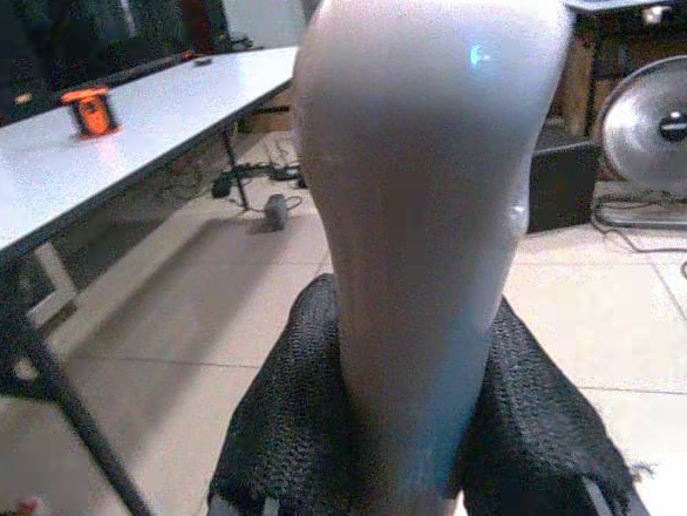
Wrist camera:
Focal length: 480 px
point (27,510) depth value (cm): 90.4
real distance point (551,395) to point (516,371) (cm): 0.5
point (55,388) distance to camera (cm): 62.8
